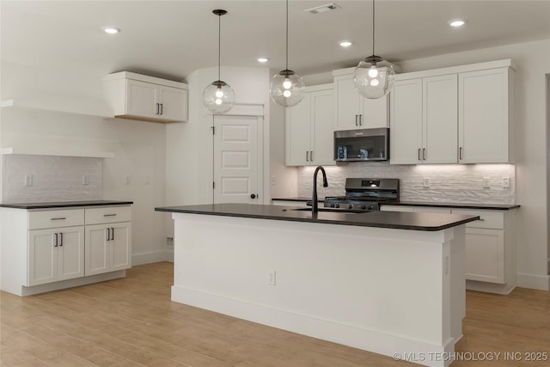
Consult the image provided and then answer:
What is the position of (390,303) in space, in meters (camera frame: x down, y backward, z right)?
(0.84, -3.21, 0.80)

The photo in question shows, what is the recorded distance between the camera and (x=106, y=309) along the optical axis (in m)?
4.30

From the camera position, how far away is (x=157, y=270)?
6145 millimetres

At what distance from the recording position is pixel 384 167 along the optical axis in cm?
614

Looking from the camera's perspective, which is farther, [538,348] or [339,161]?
[339,161]

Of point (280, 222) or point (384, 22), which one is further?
point (384, 22)

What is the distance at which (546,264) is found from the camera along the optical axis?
16.7 feet

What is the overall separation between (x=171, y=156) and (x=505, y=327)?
16.0 feet

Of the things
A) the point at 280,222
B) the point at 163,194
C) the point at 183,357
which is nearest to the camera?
the point at 183,357

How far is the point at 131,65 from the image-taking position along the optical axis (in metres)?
6.00

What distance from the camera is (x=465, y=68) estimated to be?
17.1ft

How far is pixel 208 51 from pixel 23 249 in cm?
298

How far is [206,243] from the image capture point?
14.2 ft

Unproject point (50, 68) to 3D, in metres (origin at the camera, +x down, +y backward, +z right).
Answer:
(-1.40, -5.62, -2.73)

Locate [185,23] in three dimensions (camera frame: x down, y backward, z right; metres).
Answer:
(-1.57, -4.54, -0.88)

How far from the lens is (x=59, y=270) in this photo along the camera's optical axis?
4977mm

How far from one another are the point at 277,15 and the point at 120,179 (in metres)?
3.31

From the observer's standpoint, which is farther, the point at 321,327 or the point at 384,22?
the point at 384,22

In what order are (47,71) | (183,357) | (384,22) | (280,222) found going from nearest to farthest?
(183,357) < (280,222) < (384,22) < (47,71)

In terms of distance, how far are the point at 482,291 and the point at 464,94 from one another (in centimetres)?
219

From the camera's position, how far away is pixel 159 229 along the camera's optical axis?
6844 millimetres

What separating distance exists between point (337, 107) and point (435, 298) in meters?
3.58

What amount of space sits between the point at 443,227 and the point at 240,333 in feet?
5.78
